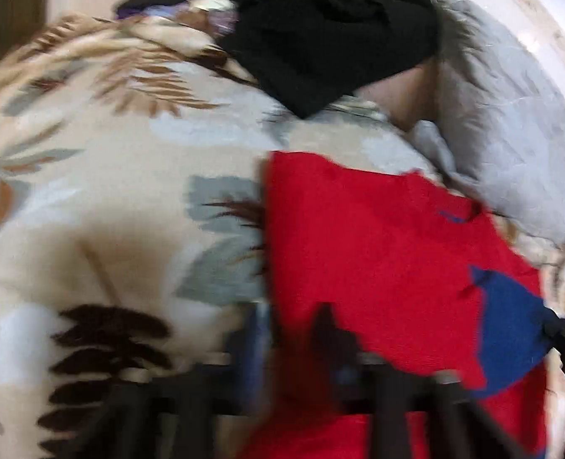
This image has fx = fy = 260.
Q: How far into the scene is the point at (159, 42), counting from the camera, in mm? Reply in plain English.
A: The estimated depth of the point at (159, 42) from the camera is 229mm.
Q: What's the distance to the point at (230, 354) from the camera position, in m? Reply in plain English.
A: The point at (230, 354) appears at a camera distance of 0.082m.
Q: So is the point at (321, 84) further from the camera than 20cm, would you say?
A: yes
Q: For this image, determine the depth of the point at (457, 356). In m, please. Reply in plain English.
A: From where the picture was taken, the point at (457, 356) is about 0.135m away.
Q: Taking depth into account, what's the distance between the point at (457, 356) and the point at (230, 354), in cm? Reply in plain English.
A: The real-world distance between the point at (457, 356) and the point at (230, 354) is approximately 16.0cm.
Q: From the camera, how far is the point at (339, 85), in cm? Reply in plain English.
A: The point at (339, 85) is at a depth of 29.8cm.
